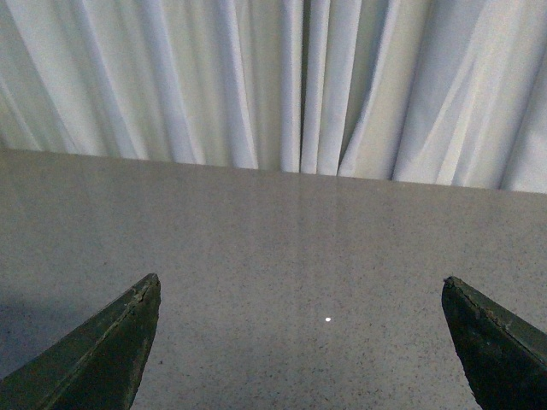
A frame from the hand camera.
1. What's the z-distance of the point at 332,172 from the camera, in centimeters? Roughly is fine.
66 cm
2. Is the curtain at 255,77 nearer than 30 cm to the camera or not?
no
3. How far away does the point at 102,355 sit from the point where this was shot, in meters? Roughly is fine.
0.07 m
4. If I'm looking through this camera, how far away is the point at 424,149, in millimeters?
575 mm
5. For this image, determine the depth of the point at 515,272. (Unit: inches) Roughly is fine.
17 in
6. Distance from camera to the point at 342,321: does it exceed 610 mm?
no
